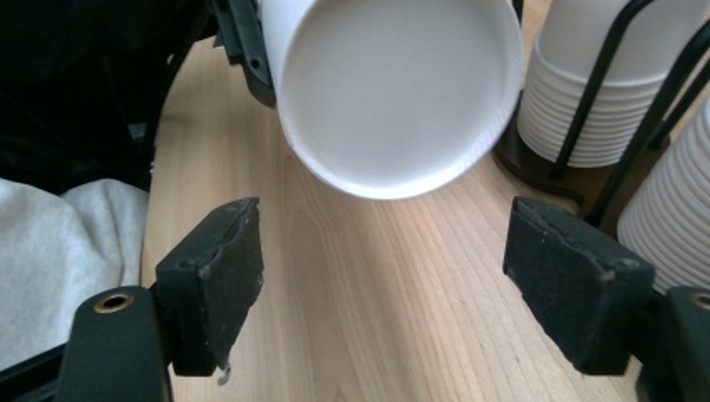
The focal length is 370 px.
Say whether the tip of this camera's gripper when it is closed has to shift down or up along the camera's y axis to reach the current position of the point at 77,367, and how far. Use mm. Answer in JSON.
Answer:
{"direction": "down", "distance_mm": 16}

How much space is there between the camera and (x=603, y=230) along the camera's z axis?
203mm

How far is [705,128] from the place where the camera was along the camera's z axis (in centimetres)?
13.5

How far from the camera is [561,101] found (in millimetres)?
203

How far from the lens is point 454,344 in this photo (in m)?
0.195

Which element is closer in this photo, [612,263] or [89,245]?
[612,263]

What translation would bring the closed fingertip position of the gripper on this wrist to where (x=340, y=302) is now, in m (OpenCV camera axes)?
(-0.017, 0.055, 0.109)

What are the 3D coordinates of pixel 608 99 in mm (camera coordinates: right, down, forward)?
(133, -53, 189)

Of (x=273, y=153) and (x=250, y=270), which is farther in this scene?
(x=273, y=153)

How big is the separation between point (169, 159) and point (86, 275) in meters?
0.129

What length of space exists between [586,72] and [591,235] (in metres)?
0.147

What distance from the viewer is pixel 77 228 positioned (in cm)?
26.0

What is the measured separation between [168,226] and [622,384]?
0.995 ft

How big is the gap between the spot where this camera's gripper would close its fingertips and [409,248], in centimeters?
12.7

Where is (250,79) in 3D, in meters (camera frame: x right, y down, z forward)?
(-0.039, -0.045, 0.137)

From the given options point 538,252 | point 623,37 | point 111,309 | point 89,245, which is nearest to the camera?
point 111,309

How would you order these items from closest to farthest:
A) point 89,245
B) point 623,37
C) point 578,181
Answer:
1. point 623,37
2. point 578,181
3. point 89,245

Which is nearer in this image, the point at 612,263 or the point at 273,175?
the point at 612,263

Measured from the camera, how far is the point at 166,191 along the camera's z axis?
309mm

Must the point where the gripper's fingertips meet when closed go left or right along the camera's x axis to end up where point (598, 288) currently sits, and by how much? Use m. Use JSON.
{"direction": "right", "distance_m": 0.036}

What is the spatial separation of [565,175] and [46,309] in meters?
0.338

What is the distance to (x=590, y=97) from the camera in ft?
0.588

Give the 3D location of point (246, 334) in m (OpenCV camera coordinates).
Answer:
(-0.065, 0.081, 0.221)

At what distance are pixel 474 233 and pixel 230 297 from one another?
185 millimetres

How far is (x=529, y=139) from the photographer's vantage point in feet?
0.799

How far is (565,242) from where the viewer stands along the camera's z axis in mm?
75
